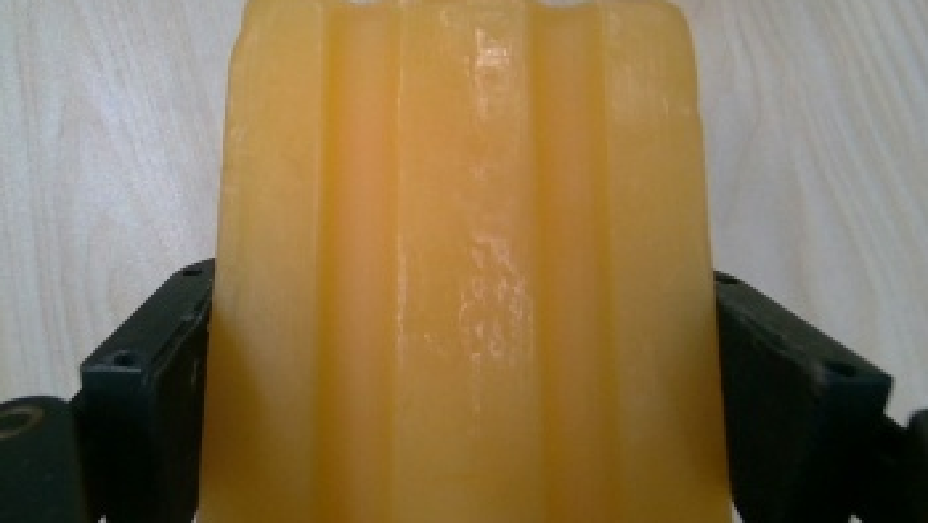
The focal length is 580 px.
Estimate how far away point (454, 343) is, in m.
0.074
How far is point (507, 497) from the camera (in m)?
0.071
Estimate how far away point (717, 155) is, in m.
0.164
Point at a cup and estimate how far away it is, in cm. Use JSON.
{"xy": [467, 288], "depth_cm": 7.5}
